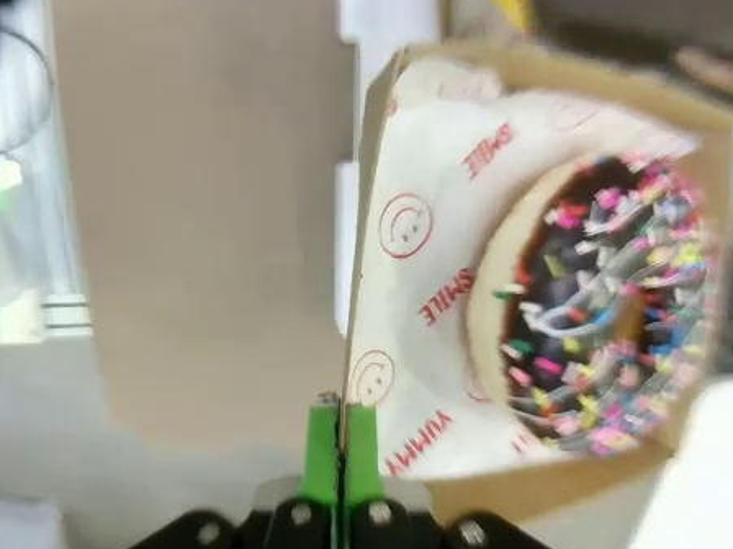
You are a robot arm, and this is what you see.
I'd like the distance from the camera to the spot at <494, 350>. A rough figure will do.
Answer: Looking through the camera, the spot at <494, 350> is about 0.17 m away.
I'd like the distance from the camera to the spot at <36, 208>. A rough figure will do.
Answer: Looking through the camera, the spot at <36, 208> is about 0.63 m away.
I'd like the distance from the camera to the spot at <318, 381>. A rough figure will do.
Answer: Looking through the camera, the spot at <318, 381> is about 0.60 m away.
